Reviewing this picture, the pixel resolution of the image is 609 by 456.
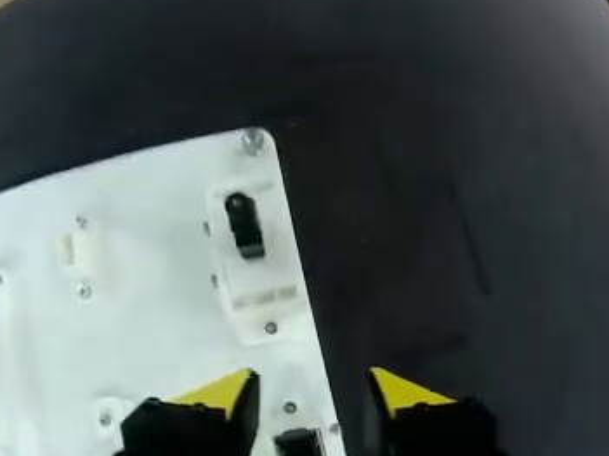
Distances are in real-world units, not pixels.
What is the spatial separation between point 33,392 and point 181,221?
0.11 m

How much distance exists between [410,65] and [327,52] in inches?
1.95

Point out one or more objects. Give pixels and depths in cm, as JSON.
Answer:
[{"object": "white socket block", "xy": [257, 273], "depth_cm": 12.6}]

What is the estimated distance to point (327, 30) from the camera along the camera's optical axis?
7.86 inches

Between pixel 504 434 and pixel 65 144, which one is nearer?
pixel 504 434

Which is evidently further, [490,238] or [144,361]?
[490,238]

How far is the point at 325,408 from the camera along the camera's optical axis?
132 mm

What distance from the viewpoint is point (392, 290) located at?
0.16m

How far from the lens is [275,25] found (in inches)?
7.81

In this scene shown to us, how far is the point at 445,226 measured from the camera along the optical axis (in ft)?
0.55

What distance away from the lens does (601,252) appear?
0.557 feet

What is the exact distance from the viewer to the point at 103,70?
18.2 centimetres

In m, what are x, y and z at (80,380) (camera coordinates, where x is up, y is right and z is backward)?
(-0.064, -0.098, -0.127)

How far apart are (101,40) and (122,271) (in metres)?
0.16

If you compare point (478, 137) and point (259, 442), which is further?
point (478, 137)

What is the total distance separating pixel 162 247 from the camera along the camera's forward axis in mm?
147

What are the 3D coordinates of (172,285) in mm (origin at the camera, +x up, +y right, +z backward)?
(-23, -54, -143)

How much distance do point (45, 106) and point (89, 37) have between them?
58mm
